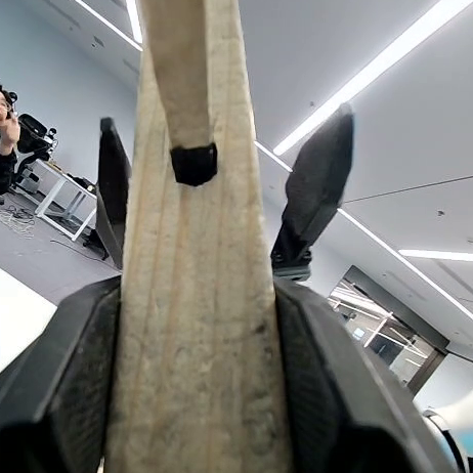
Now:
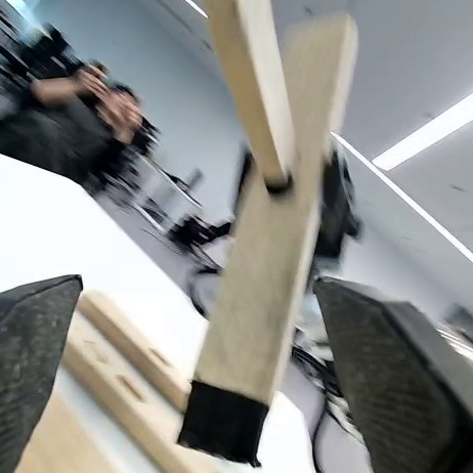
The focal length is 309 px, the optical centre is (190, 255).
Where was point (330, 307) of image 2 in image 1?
on the gripper
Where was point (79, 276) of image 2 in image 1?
moved
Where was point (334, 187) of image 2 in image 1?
moved
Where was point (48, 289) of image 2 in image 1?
on the gripper
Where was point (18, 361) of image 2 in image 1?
on the gripper
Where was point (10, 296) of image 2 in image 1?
on the gripper
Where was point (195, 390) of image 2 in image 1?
moved
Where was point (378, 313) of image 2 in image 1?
on the gripper
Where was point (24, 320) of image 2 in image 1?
on the gripper
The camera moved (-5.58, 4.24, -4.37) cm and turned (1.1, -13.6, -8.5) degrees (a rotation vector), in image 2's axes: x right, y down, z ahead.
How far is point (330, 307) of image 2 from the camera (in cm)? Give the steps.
Match in image 1: it moves with the camera, so can't triangulate
Depth by eye ~ 8.5 cm
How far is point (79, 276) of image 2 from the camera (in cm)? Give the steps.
Match in image 1: it moved, so can't triangulate
Depth by eye ~ 9.2 cm
